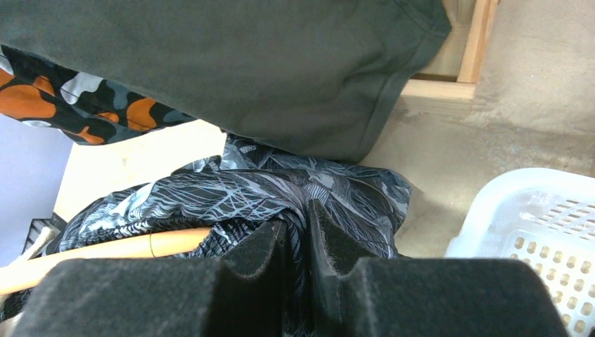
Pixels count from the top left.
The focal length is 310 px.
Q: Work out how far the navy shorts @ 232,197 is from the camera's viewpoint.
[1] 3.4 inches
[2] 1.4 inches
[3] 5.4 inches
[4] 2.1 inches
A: 3
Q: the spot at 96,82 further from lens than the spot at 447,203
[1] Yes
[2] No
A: 2
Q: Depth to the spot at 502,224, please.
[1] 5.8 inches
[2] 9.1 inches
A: 2
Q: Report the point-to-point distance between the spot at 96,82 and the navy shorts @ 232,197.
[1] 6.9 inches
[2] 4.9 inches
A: 2
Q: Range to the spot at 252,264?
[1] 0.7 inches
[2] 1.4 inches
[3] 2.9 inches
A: 3
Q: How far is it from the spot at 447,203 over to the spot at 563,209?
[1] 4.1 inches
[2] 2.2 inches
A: 1
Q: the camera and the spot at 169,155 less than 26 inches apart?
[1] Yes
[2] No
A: 1
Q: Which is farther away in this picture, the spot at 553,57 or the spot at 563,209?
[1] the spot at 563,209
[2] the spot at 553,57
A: 2
